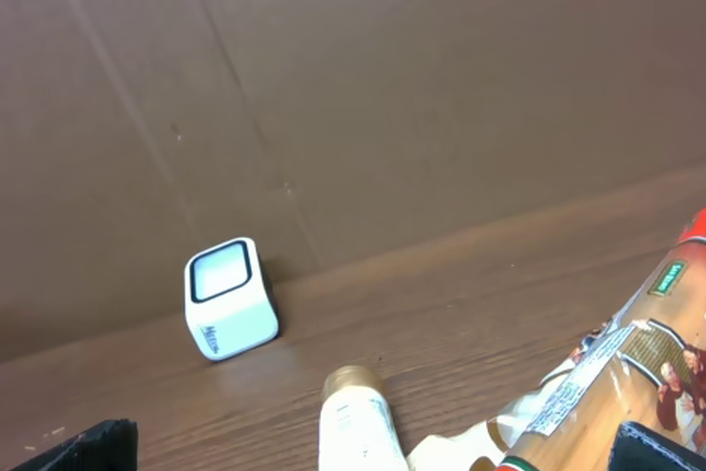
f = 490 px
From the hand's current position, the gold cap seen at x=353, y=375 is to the left.
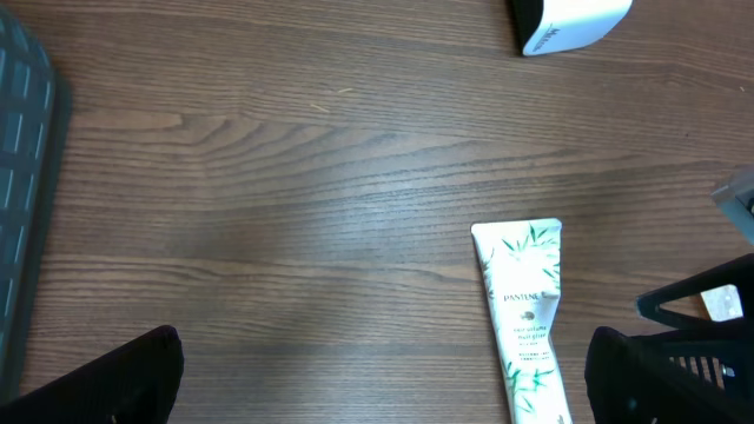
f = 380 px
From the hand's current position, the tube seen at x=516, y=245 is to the right.
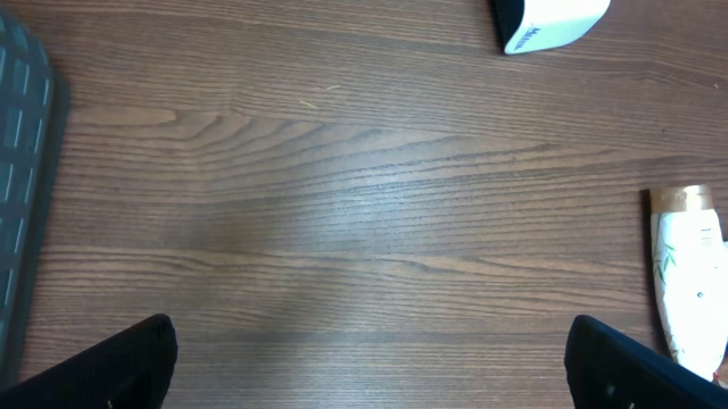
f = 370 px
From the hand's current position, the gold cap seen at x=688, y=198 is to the right.
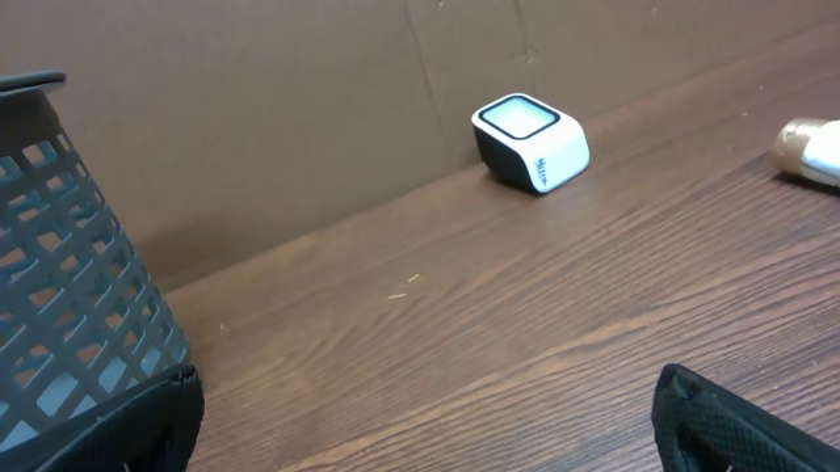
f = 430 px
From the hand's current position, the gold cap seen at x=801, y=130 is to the right.
